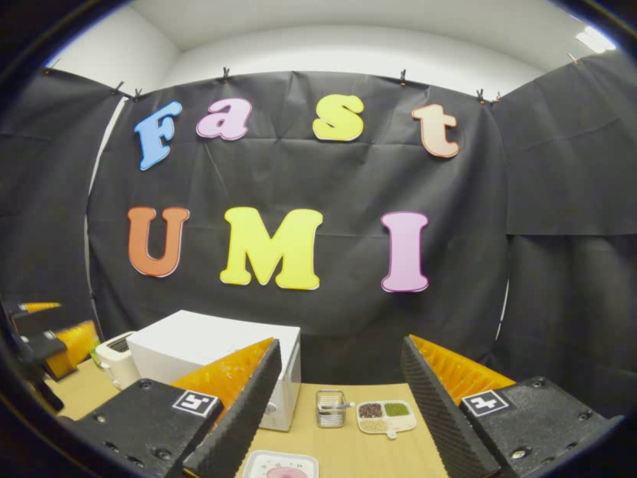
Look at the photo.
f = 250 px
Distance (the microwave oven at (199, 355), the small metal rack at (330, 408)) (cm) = 37.9
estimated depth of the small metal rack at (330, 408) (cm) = 52.5
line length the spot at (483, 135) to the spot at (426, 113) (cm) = 28.1
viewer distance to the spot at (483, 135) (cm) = 82.0
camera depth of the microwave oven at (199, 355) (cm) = 45.0
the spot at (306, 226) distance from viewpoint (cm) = 84.9
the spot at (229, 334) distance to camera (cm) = 60.3
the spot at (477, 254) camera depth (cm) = 78.9
